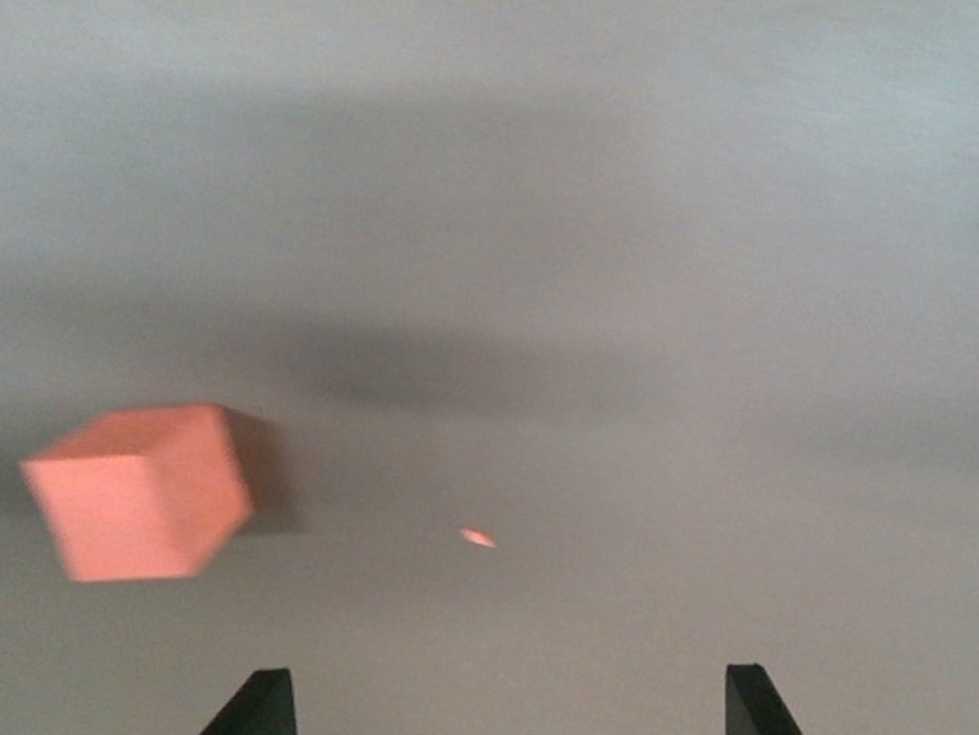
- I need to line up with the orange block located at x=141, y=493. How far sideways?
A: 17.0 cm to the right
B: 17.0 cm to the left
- B
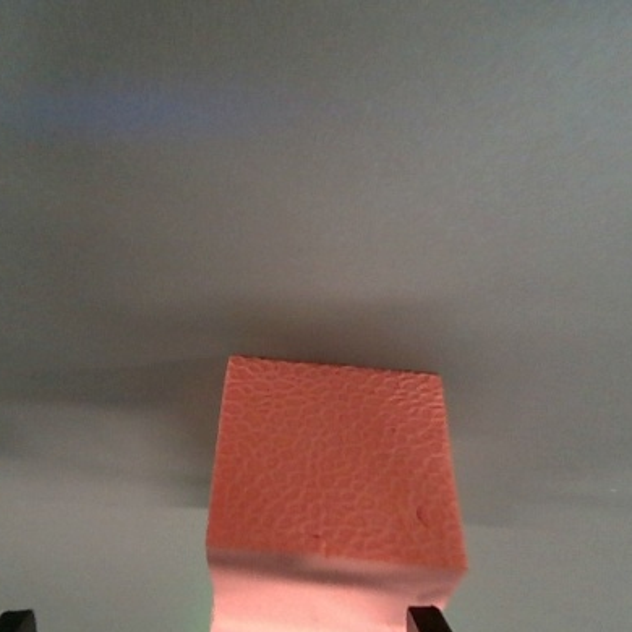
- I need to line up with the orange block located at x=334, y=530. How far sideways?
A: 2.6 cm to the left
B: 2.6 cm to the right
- B
